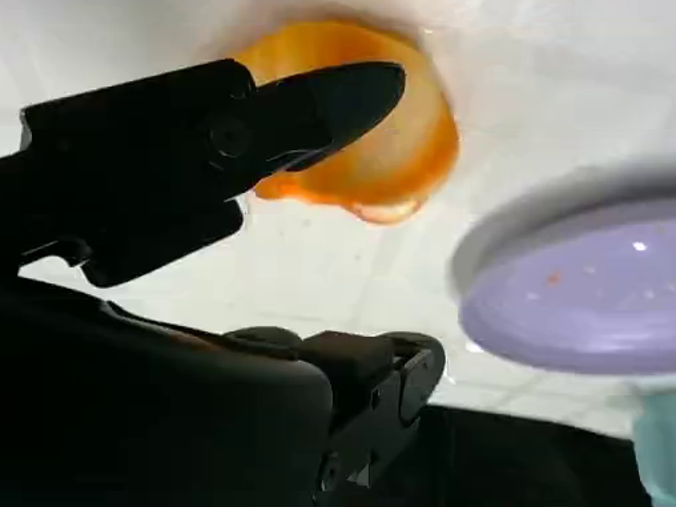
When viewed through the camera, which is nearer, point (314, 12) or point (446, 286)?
point (314, 12)

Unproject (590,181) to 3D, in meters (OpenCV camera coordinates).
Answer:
(0.113, -0.032, 0.234)

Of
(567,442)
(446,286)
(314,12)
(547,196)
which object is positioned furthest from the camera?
(567,442)

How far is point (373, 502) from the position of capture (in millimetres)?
699

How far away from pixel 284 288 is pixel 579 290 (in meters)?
0.182

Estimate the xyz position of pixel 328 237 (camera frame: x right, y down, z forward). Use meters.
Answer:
(-0.006, -0.009, 0.292)

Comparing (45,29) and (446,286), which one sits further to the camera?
(446,286)

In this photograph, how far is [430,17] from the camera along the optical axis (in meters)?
0.177

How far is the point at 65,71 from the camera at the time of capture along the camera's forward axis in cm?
21.0

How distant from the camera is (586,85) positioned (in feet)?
0.634

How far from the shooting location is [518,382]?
46.1 centimetres

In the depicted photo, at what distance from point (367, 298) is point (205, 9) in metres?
0.210

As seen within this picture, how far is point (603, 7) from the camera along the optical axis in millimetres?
168

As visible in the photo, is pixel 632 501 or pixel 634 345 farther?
pixel 632 501

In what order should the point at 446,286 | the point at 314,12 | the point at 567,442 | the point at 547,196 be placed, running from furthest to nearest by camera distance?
1. the point at 567,442
2. the point at 446,286
3. the point at 547,196
4. the point at 314,12

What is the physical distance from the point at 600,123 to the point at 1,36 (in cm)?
23.4

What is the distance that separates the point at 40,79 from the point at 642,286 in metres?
0.324

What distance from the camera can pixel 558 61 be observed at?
0.186 m

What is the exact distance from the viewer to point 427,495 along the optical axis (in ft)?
2.264

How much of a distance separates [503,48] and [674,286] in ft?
0.657

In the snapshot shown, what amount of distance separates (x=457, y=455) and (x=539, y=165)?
0.562m

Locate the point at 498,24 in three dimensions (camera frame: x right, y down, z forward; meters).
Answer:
(0.054, -0.078, 0.177)

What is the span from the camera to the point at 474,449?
693 millimetres
